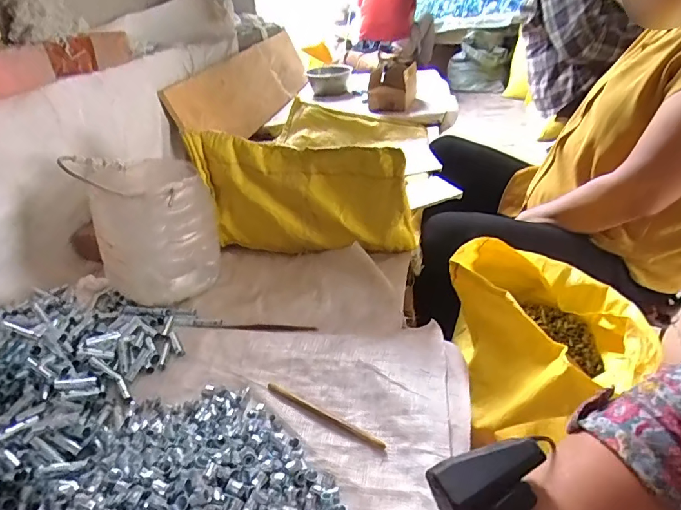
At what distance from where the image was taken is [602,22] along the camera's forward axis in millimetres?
1368

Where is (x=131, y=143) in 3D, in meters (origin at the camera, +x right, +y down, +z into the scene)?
(-0.367, -0.195, 0.795)

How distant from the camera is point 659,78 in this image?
0.71 meters

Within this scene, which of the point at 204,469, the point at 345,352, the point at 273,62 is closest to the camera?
the point at 204,469

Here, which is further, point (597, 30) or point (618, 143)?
point (597, 30)

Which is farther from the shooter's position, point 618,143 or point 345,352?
point 618,143

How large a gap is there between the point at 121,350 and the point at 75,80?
42.1cm

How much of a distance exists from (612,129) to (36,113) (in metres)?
0.89

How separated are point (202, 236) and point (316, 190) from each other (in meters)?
0.18

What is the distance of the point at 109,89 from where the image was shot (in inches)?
29.18

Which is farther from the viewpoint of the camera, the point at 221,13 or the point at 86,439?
the point at 221,13

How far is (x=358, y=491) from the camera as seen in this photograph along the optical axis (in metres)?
0.39

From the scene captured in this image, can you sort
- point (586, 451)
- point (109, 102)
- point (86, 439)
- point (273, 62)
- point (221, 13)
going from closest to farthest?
point (586, 451) < point (86, 439) < point (109, 102) < point (221, 13) < point (273, 62)

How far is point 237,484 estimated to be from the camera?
36.7 cm

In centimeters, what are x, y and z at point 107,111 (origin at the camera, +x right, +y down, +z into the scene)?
(-38.3, -23.7, 74.4)

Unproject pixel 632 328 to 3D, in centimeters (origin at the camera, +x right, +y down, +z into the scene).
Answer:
(33.6, 8.5, 52.2)

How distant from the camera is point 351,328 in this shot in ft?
1.90

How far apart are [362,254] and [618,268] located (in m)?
0.49

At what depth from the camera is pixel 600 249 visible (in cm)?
80.3

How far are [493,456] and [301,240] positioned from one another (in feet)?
1.54

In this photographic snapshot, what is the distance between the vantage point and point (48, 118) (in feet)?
2.10

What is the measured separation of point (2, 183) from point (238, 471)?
1.576 ft

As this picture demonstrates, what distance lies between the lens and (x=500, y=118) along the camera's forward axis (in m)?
2.30
